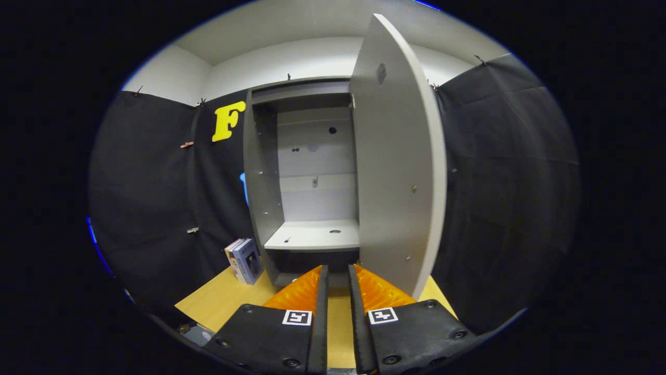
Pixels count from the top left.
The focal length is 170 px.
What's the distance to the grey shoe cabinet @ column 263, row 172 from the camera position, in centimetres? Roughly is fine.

roughly 56cm

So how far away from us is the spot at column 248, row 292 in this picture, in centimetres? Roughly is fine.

roughly 58cm

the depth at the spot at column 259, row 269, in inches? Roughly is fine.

roughly 29in

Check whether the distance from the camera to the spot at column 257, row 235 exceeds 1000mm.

no

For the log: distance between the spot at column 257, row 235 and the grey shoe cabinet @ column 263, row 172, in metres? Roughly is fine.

roughly 0.25m

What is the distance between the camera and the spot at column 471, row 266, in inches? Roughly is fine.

roughly 26in

